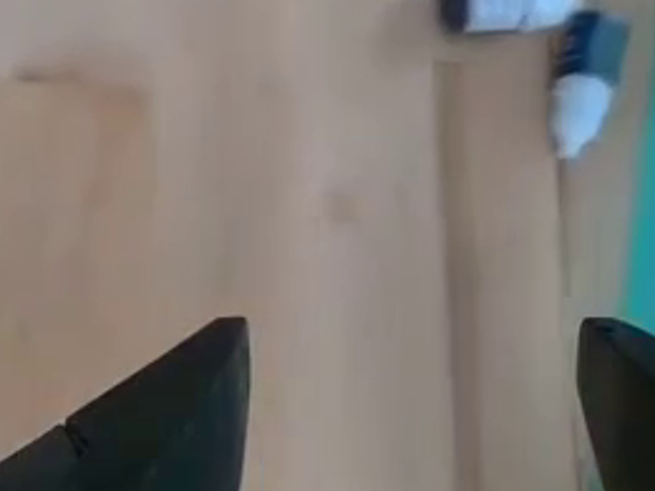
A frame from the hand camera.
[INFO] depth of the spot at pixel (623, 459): 10.0 cm
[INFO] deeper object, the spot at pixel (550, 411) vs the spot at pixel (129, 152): the spot at pixel (550, 411)
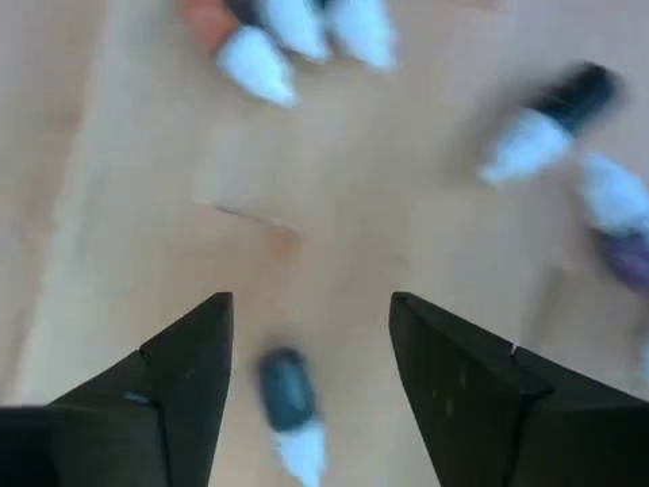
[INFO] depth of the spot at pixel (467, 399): 7.9 cm
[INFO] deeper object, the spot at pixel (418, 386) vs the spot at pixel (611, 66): the spot at pixel (611, 66)
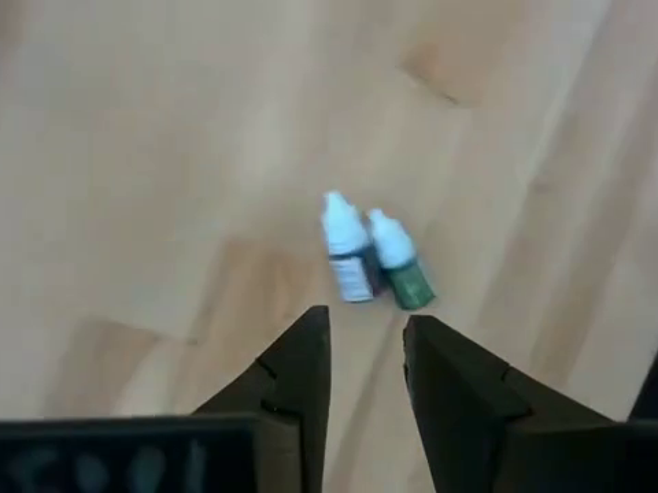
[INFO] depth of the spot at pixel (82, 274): 16.9 cm
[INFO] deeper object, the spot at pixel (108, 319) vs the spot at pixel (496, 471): the spot at pixel (108, 319)
